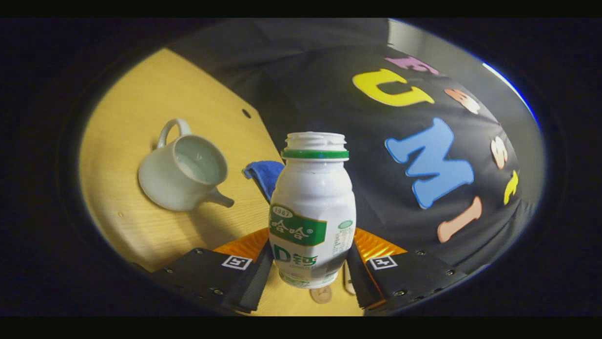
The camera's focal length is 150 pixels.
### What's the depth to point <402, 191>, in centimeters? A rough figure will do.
43

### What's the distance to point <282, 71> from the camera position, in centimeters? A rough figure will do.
55

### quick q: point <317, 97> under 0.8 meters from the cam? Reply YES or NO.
YES

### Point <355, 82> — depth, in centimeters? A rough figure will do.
51

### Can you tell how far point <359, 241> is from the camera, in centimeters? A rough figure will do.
10

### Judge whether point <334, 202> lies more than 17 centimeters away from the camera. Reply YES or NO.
NO

